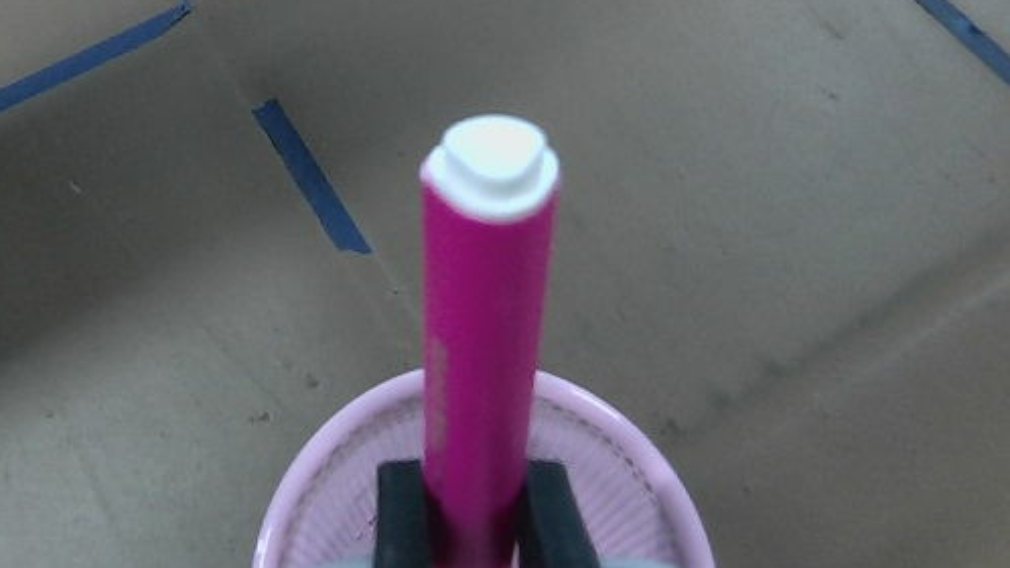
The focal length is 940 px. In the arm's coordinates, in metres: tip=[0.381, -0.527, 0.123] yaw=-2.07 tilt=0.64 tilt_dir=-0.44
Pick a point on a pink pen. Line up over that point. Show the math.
Pink pen: at (483, 368)
Spot straight below the gripper: (472, 529)
Error right in the image ≈ 0.001 m
Error up in the image ≈ 0.009 m
Image right, in the arm's axes = (cos(yaw), sin(yaw)) = (cos(-2.07), sin(-2.07)) = (-0.479, -0.878)
Image up, in the arm's axes = (-sin(yaw), cos(yaw)) = (0.878, -0.479)
Move = error right * image right + error up * image up = 0.001 * (-0.479, -0.878) + 0.009 * (0.878, -0.479) = (0.007, -0.005) m
New position = tip + move = (0.381, -0.527) + (0.007, -0.005) = (0.388, -0.532) m
Distance to move = sqrt(0.007^2 + (-0.005)^2) = 0.009 m
Lined up already (within 0.02 m)? 0.009 < 0.02, so yes
